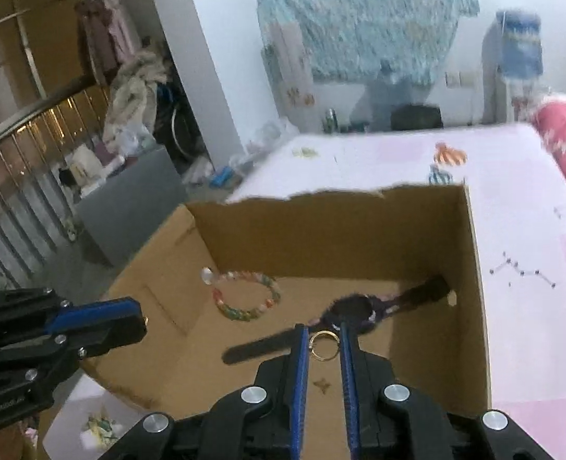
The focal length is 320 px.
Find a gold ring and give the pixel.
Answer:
[325,346]

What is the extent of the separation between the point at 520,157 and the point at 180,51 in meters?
1.751

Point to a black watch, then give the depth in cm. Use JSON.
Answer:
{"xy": [351, 309], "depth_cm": 29.0}

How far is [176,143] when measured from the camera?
6.678 feet

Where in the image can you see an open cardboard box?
(476,306)

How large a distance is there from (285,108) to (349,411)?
2114 mm

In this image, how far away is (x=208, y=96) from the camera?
5.512 ft

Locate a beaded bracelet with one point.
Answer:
[246,296]

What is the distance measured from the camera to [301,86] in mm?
1841

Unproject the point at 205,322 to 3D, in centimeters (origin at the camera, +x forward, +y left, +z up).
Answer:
(35.6, 9.2, -10.6)

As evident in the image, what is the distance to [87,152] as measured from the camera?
1.698m

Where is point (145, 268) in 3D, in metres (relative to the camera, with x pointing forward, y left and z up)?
(0.301, 0.140, -0.036)

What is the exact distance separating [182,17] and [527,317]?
1884mm

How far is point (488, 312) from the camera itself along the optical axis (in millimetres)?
247

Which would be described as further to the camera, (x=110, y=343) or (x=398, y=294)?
(x=398, y=294)

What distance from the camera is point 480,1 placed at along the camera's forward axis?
1178 mm

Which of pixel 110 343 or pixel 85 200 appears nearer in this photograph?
pixel 110 343

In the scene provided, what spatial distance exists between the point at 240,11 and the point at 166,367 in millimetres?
1996

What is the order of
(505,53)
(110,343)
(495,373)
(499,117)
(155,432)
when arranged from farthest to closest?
(499,117)
(505,53)
(495,373)
(110,343)
(155,432)

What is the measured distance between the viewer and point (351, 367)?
0.086m

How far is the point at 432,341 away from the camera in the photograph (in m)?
0.247
